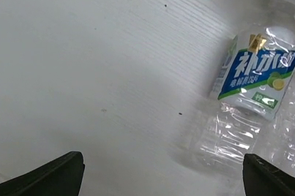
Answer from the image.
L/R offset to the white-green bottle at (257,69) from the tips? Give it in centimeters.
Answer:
8.5 cm right
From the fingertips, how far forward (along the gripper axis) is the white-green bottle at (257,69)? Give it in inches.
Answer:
5.1 in
